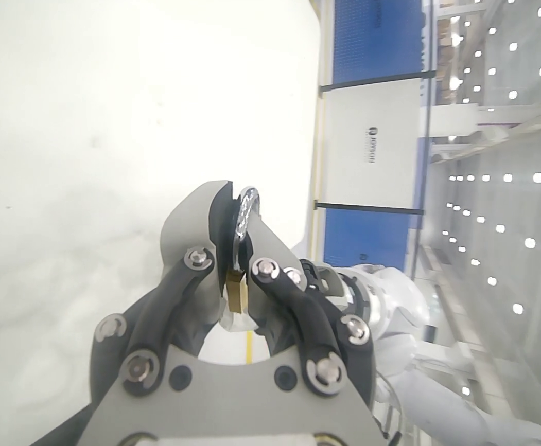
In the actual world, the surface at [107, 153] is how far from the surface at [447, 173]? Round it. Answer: About 21 ft
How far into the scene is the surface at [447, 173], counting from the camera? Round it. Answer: About 17 ft
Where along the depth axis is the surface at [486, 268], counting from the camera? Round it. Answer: About 15 ft
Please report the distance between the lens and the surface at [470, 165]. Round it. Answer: About 16 ft
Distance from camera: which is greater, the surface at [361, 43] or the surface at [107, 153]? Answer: The surface at [361, 43]
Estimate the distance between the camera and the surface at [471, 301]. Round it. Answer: About 16 ft
